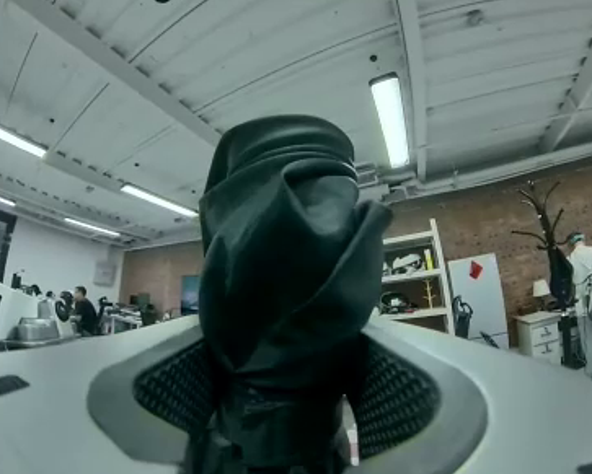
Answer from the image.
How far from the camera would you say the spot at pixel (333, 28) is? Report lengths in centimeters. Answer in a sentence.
In camera coordinates, the spot at pixel (333, 28) has a depth of 130.6 centimeters.
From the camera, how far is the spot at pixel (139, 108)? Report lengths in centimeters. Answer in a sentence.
Along the camera's viewing axis, the spot at pixel (139, 108) is 189.5 centimeters out.
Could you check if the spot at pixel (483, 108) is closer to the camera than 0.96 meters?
no
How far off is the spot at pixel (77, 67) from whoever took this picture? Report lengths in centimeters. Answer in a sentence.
The camera is separated from the spot at pixel (77, 67) by 131.6 centimeters.
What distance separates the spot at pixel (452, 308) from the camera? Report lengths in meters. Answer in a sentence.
Along the camera's viewing axis, the spot at pixel (452, 308) is 2.310 meters out.
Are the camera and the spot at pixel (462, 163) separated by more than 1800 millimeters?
yes
